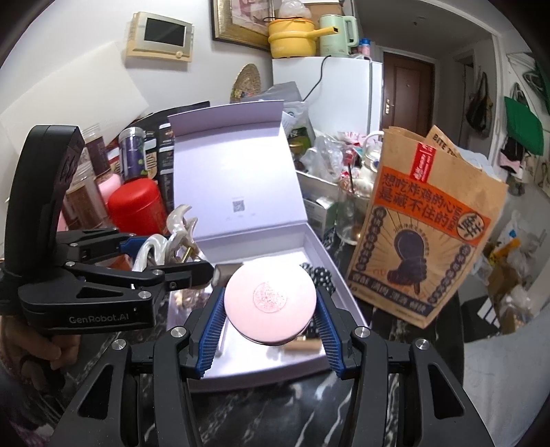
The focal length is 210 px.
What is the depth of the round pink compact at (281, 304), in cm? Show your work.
True span: about 4.7 cm
Edge pixels: (225, 288), (313, 313)
Span in pixels = sqrt((313 - 225)^2 + (313 - 288)^2) = 91 px
Depth = focal length * true span / span in pixels = 210 * 4.7 / 91 = 10.8 cm
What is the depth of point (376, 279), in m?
0.26
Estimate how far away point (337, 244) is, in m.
0.40
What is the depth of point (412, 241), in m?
0.20
